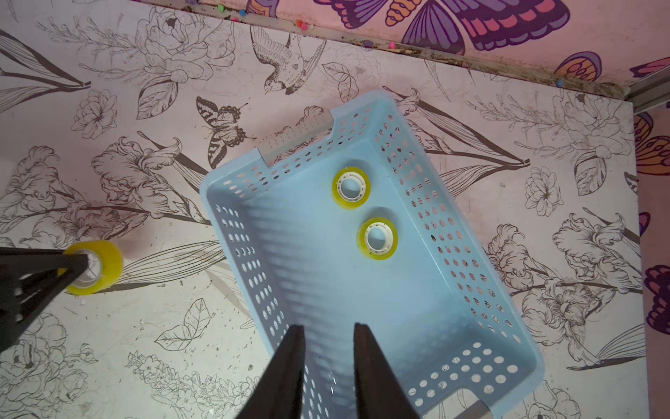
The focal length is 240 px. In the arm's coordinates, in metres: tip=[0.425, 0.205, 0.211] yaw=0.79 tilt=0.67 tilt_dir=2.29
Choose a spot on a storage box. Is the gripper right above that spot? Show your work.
Storage box: at (325, 290)
Going straight down, the gripper lands at: (321, 286)
Offset right in the picture: about 0.004 m
Offset up in the picture: about -0.004 m
Picture right, in the arm's axes = (cos(yaw), sin(yaw)) = (cos(0.79), sin(0.79)) = (0.704, 0.710)
Picture up, in the arm's axes = (-sin(yaw), cos(yaw)) = (-0.710, 0.704)
Move = offset right * picture right + offset up * picture up = 0.004 * (0.704, 0.710) + (-0.004) * (-0.710, 0.704) = (0.006, 0.000) m
Goal = tip + move = (0.425, 0.205) + (0.006, 0.000) = (0.431, 0.205) m
Length of the move = sqrt(0.006^2 + 0.000^2) = 0.006 m
Lined up (within 0.02 m)? 0.006 < 0.02, so yes
